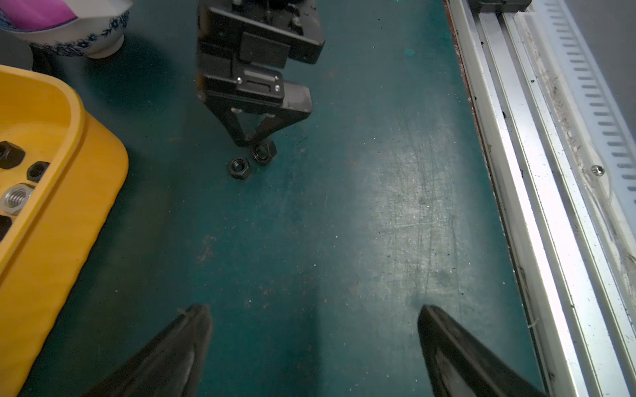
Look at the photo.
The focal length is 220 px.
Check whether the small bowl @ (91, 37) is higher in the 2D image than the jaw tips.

Yes.

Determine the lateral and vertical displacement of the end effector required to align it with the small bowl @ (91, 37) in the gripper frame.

Left 21.3 cm, up 11.6 cm.

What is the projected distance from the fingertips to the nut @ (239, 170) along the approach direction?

13.2 cm.

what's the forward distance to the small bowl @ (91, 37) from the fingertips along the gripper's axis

19.0 cm.

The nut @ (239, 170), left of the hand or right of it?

Left.

